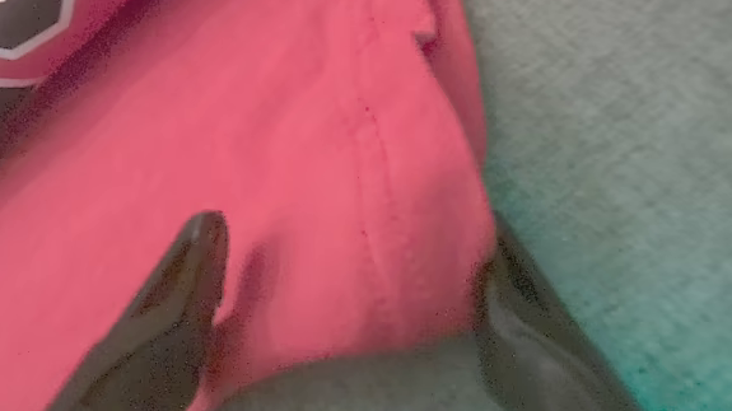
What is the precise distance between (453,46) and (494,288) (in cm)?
5.3

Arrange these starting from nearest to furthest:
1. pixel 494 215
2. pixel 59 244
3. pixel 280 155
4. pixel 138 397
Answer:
1. pixel 138 397
2. pixel 494 215
3. pixel 280 155
4. pixel 59 244

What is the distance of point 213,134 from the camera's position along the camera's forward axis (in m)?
0.14

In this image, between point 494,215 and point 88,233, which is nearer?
point 494,215

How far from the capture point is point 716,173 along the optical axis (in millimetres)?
91

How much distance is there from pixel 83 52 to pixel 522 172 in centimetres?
13.8

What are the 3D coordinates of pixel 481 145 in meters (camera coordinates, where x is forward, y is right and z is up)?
(0.109, 0.020, 0.010)

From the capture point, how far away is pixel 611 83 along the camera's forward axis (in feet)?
0.34

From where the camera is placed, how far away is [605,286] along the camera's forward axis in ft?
0.30

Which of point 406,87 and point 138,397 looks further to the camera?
point 406,87

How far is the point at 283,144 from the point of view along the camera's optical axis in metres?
0.12

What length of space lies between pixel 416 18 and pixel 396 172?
0.04m

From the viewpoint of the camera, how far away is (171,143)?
0.471 feet

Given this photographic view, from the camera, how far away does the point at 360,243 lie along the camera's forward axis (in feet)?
0.33

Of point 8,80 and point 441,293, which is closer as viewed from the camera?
point 441,293

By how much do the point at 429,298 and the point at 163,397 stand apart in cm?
3.9

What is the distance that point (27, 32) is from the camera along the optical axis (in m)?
0.15

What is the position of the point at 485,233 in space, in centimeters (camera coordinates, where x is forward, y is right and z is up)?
(9.4, 1.8, -0.4)

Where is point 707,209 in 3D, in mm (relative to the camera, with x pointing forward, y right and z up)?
(90, 48, 0)

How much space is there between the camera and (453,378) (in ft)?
0.30

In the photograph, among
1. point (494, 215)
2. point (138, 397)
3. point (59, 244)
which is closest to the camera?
point (138, 397)

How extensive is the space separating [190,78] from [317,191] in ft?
0.20

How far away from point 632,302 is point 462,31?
6.0 centimetres
